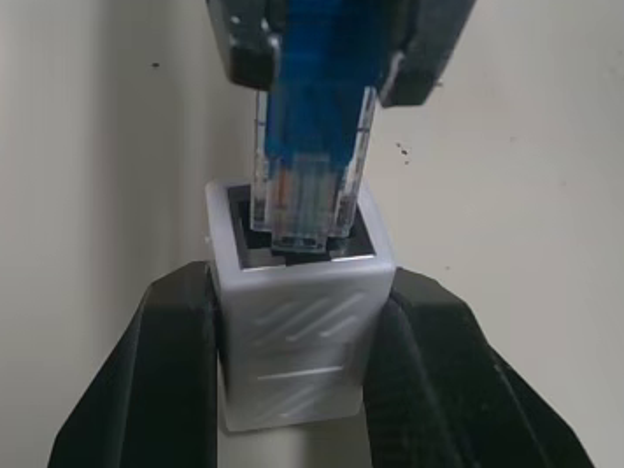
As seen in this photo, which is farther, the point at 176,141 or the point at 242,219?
the point at 176,141

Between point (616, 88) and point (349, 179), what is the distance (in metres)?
0.11

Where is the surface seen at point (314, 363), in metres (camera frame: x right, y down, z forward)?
(0.000, 0.017, 0.089)

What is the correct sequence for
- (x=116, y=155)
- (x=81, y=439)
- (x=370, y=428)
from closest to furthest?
(x=81, y=439) < (x=370, y=428) < (x=116, y=155)

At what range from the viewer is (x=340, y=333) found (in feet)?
0.28

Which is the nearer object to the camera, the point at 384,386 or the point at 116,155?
the point at 384,386

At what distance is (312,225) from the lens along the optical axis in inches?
3.06

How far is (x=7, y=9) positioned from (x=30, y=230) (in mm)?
59

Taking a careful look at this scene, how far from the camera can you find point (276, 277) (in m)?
0.08

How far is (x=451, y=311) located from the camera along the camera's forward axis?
3.16 inches

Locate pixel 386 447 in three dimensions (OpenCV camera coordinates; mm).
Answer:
(8, 25, 82)

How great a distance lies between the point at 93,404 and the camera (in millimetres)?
66

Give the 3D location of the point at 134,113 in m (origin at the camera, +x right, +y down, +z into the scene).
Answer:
(-0.036, -0.024, 0.136)

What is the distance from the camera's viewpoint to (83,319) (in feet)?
0.37

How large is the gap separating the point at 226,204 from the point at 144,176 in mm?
47

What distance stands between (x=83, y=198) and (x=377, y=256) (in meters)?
0.07

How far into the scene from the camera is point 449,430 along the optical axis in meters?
0.07

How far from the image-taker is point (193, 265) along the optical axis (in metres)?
0.09

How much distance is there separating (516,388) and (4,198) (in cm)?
9.5

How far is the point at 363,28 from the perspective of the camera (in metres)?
0.06

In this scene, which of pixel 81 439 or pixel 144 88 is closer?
pixel 81 439

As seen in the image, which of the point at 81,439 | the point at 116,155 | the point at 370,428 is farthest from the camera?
the point at 116,155
